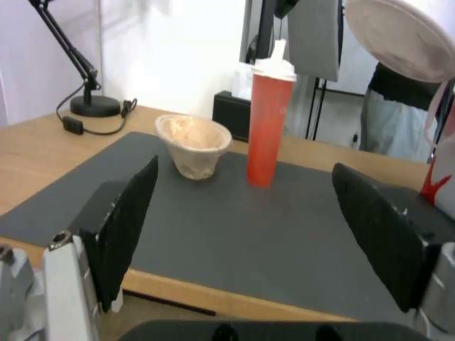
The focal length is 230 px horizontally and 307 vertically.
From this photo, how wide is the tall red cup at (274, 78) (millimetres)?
around 65 millimetres
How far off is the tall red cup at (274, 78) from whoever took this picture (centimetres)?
around 40.8 centimetres
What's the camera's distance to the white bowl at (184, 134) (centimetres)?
around 55.0 centimetres
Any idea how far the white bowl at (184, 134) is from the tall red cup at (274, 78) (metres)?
around 0.241 metres
